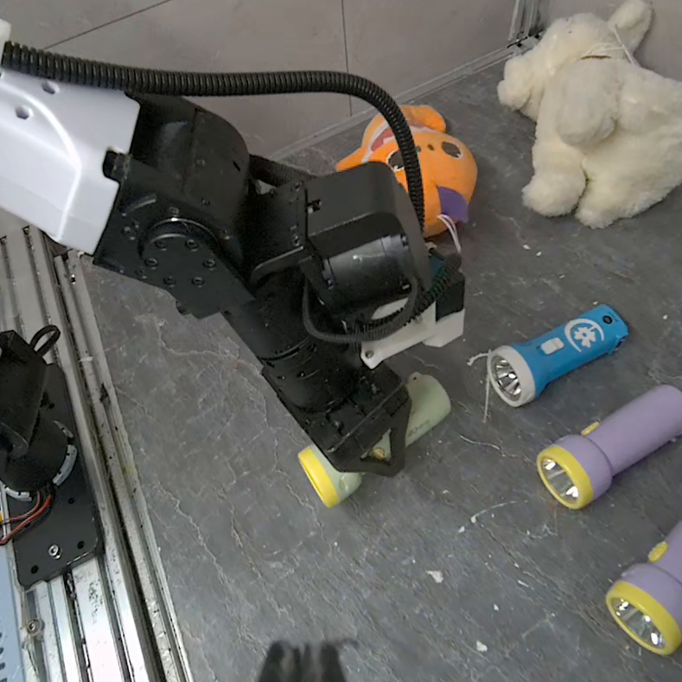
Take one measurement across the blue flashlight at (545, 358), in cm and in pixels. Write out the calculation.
True size ~ 12.0 cm
Edge pixels: (491, 385), (621, 321)
Size in the image = sqrt((621 - 491)**2 + (385 - 321)**2) = 145 px
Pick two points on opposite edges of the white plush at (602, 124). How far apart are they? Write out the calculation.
True size ~ 21.0 cm
Edge pixels: (562, 19), (636, 214)
Size in the image = sqrt((636 - 562)**2 + (214 - 19)**2) = 209 px
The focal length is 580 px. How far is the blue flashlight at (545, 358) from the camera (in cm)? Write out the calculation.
Depth = focal length * true size / size in the image = 580 * 12.0 / 145 = 48.0 cm
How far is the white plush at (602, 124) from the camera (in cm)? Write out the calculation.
Depth = focal length * true size / size in the image = 580 * 21.0 / 209 = 58.3 cm
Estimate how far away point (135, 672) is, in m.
0.433
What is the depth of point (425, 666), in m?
0.404
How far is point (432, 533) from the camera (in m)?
0.452
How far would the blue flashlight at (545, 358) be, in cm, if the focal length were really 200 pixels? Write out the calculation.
Depth = focal length * true size / size in the image = 200 * 12.0 / 145 = 16.6 cm
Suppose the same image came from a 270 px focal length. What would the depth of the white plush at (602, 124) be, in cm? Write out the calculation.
Depth = focal length * true size / size in the image = 270 * 21.0 / 209 = 27.1 cm
